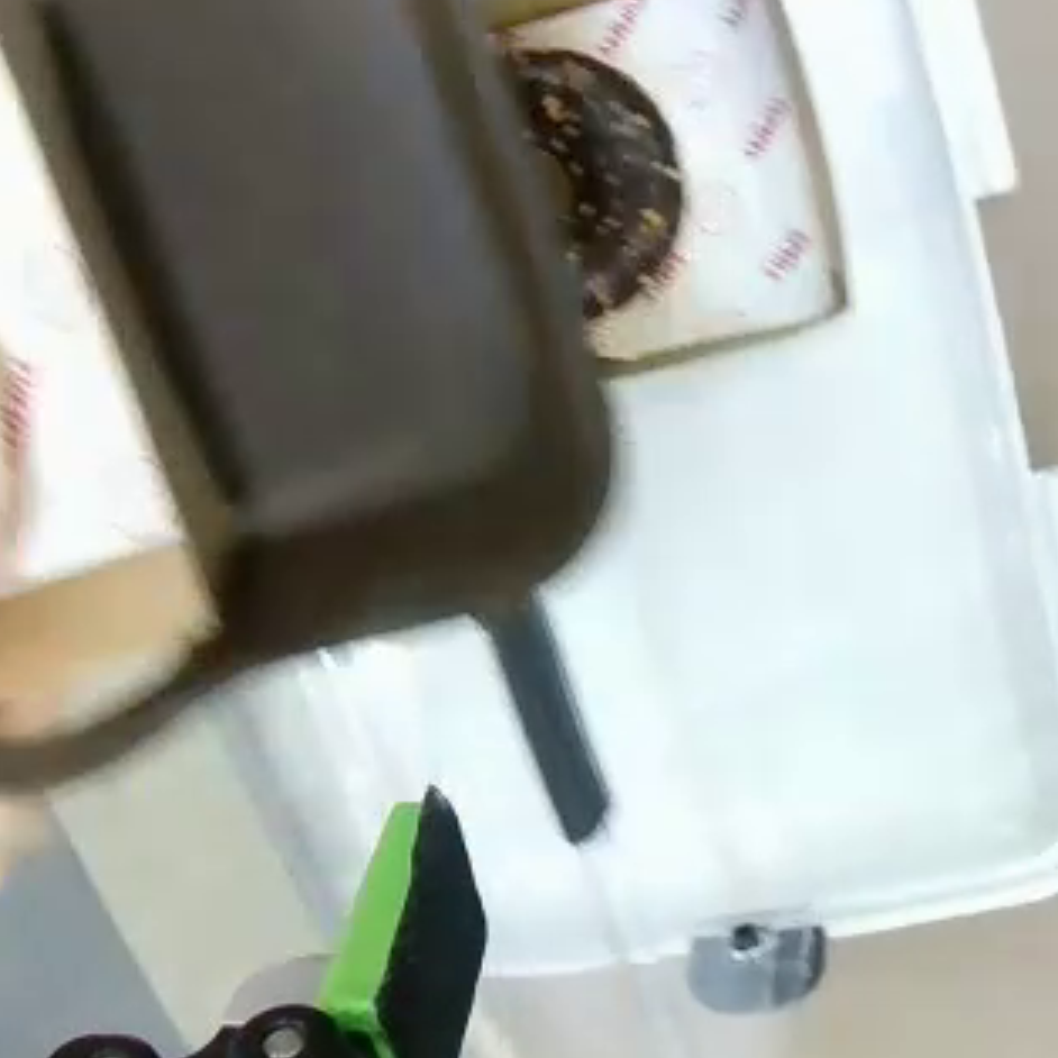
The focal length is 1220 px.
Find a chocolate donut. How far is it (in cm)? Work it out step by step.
Position in the image: (598, 122)
Edge pixels: (575, 52), (648, 290)
Size in the image = √((648 − 575)² + (290 − 52)²) = 249 px
True size ≈ 8.1 cm
Depth = focal length × true size / size in the image = 1220 × 8.1 / 249 = 39.7 cm
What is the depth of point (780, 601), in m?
0.448
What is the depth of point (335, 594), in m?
0.212
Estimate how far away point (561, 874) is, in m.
0.496
